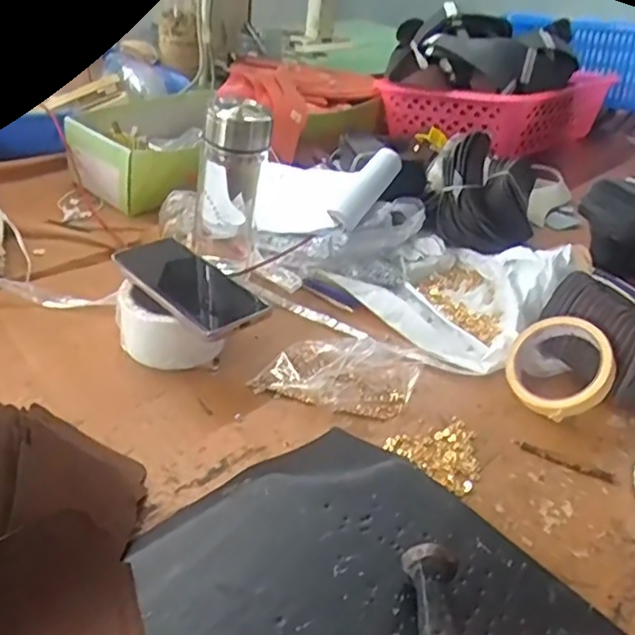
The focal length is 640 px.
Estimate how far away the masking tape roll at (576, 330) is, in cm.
60.1
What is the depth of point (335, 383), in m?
0.597
